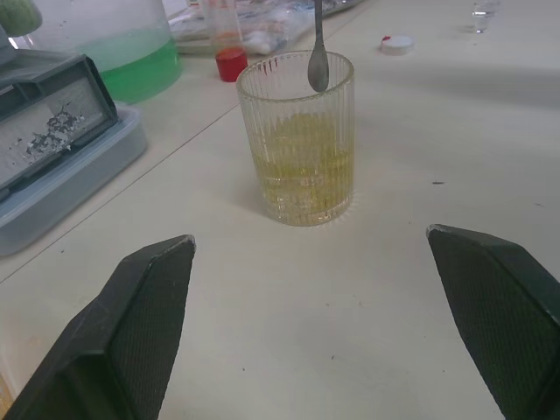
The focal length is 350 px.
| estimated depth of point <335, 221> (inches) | 9.3 |
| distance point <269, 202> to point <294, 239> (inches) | 1.2 |
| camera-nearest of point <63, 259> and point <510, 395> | point <510, 395> |
